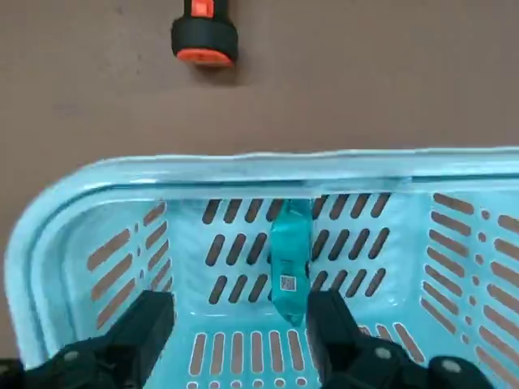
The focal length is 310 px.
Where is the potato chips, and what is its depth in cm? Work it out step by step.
Location: (289, 259)
Opposite edges: (269, 261), (308, 263)
Apparent size = √((308 - 269)² + (263 - 261)²) = 39 px
Real size ≈ 3.6 cm
Distance from the camera = focal length · real size / apparent size = 310 · 3.6 / 39 = 28.6 cm
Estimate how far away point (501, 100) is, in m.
0.311
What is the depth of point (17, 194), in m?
0.308
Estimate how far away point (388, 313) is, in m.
0.353
